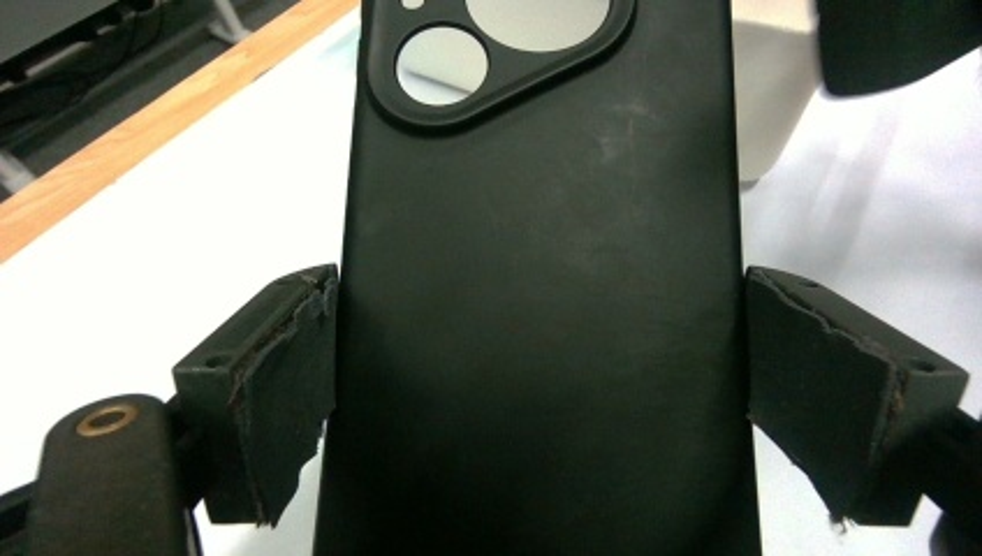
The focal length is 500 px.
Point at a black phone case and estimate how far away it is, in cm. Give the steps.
Position in the image: (540, 427)
Endpoints: (343, 278), (739, 278)
Size in the image = 739 - 343 = 396 px
True size: about 7.5 cm
Depth = focal length * true size / size in the image = 500 * 7.5 / 396 = 9.5 cm
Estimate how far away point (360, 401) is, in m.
0.093
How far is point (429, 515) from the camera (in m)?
0.089
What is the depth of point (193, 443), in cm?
6.2
